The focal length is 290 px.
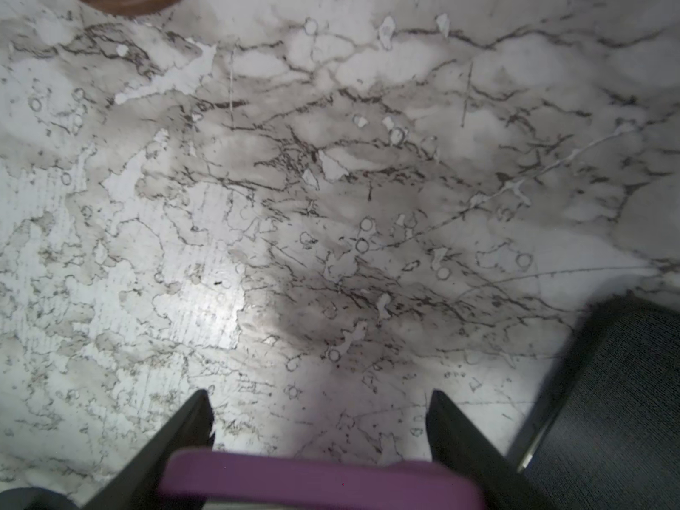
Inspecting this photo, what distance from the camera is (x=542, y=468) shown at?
0.121 metres

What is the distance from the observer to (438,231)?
4.41 inches

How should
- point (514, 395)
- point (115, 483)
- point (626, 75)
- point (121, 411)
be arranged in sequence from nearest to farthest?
point (115, 483), point (626, 75), point (514, 395), point (121, 411)

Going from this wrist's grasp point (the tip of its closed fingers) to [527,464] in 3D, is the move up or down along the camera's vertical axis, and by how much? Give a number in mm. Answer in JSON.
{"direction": "down", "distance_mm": 31}

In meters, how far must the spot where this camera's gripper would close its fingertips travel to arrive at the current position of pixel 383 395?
0.041

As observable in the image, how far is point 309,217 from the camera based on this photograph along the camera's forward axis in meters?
0.115

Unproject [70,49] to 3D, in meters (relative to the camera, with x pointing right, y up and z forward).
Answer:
(-0.112, 0.079, 0.109)

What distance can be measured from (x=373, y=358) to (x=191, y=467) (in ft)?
0.263

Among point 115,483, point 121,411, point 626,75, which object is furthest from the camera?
point 121,411

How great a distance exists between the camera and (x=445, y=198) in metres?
0.109

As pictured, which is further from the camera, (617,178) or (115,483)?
(617,178)

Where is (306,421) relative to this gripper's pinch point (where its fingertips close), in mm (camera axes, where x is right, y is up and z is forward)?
(-11, -24, 38)

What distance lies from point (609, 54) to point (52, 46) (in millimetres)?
209

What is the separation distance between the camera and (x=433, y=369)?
12.4cm

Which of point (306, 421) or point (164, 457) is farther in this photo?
point (306, 421)

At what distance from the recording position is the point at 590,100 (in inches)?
3.91

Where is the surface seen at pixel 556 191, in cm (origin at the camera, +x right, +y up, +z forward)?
(7.7, 2.1, 10.6)

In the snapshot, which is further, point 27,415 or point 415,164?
point 27,415

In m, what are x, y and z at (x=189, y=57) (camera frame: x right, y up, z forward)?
(-0.059, 0.072, 0.106)

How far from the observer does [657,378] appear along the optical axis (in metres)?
0.108

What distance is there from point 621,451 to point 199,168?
0.635ft

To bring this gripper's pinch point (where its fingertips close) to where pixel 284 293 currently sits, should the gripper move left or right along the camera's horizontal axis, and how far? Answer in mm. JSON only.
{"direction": "left", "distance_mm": 19}

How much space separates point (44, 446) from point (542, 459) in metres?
0.250

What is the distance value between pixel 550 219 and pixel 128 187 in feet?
0.558

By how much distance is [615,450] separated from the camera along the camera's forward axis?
116 mm

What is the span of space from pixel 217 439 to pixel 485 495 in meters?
0.125

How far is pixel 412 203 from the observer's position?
0.111 metres
